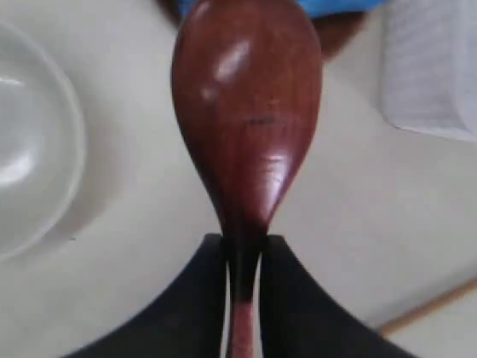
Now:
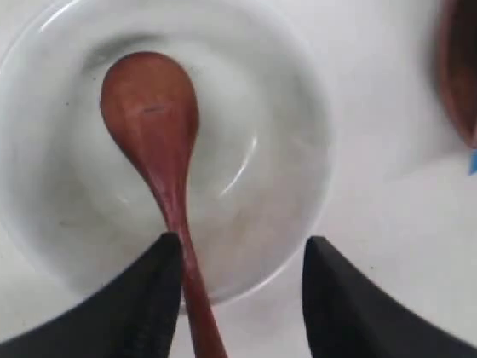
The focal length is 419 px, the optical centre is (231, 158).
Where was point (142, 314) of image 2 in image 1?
on the gripper
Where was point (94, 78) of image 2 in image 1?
out of view
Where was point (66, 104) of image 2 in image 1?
out of view
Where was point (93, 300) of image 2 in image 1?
on the gripper
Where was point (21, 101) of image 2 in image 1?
out of view
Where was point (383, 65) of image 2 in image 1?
[133, 19]
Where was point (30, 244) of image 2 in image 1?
out of view
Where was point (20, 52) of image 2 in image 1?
out of view
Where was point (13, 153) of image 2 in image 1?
out of view
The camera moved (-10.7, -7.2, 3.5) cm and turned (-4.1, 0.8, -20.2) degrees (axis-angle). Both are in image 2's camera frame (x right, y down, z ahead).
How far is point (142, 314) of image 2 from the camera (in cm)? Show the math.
Same point in image 1: it moves with the camera, so can't triangulate
Estimated depth ≈ 8.1 cm
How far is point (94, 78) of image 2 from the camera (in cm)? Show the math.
Same point in image 1: out of view, so can't triangulate
Estimated depth ≈ 18.8 cm
